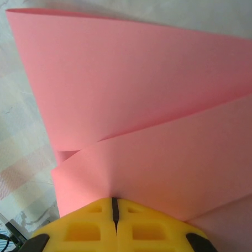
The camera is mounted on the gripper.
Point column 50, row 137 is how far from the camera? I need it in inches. I'd estimate 3.7 inches.
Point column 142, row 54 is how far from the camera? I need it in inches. I'd estimate 2.0 inches.
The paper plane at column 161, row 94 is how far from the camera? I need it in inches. I'd estimate 2.1 inches.
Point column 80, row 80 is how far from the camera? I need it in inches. I'd estimate 2.6 inches.
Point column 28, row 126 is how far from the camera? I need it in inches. I'd estimate 4.5 inches.
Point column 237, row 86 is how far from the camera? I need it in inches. I'd estimate 1.7 inches.
